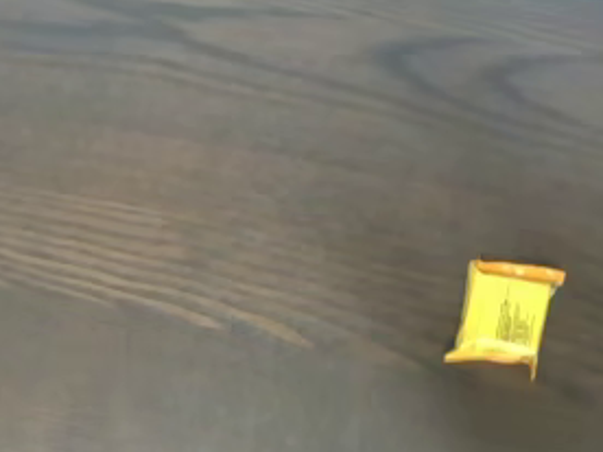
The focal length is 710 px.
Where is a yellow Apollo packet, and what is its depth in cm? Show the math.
Pixel: (507, 287)
Edges: (492, 360), (518, 265)
Span in pixels = sqrt((518 - 492)^2 + (360 - 265)^2) = 98 px
True span: about 6.6 cm
Depth = focal length * true span / span in pixels = 710 * 6.6 / 98 = 47.8 cm
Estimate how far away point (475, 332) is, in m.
0.447
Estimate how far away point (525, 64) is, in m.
0.560
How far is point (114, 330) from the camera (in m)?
0.480
